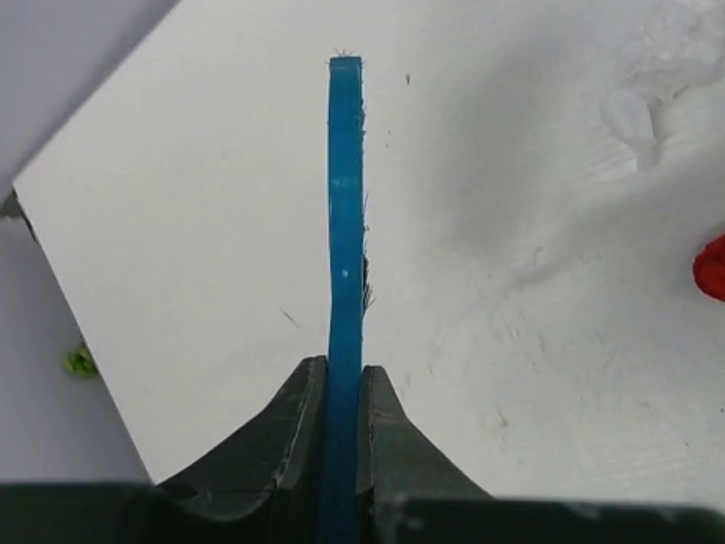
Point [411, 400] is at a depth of 32.8 centimetres.
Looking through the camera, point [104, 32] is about 36.9 centimetres away.
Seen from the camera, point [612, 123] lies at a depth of 25.4 centimetres.
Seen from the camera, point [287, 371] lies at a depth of 37.0 centimetres.
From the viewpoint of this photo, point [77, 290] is 46.2 centimetres away.
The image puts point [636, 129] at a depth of 25.0 centimetres.
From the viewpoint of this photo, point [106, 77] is 41.1 centimetres away.
